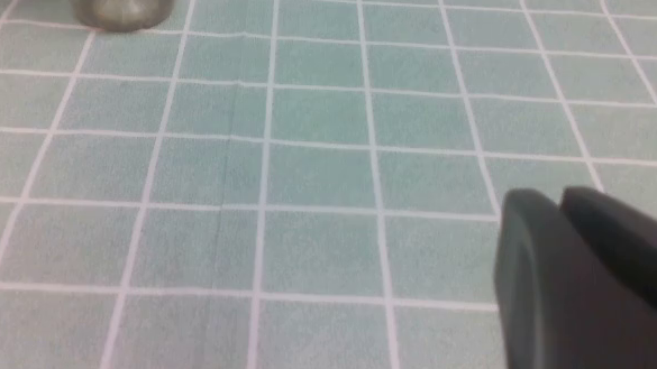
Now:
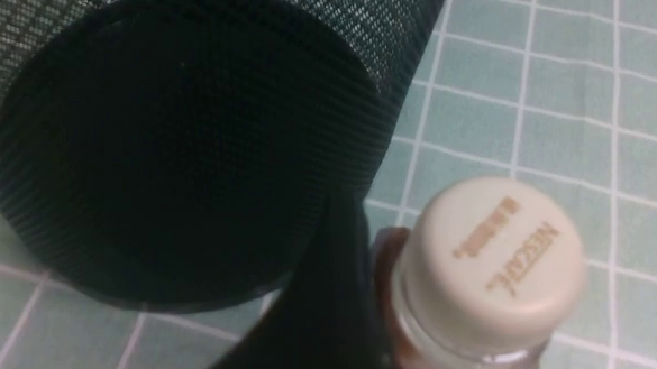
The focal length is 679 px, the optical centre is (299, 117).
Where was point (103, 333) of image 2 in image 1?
out of view
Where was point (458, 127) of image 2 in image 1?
out of view
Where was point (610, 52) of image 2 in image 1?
out of view
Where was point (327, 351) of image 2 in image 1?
on the gripper
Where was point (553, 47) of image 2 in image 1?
out of view
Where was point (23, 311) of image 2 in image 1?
out of view
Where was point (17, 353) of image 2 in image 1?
out of view
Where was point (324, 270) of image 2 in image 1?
on the gripper
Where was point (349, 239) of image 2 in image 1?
on the gripper
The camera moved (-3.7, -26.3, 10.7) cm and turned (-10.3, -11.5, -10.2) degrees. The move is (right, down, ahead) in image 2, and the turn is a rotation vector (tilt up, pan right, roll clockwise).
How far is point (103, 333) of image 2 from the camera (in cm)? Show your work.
Match in image 1: out of view, so can't triangulate
Depth by eye ≈ 29.1 cm
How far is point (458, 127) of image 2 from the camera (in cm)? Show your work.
Match in image 1: out of view, so can't triangulate
Depth by eye ≈ 35.8 cm
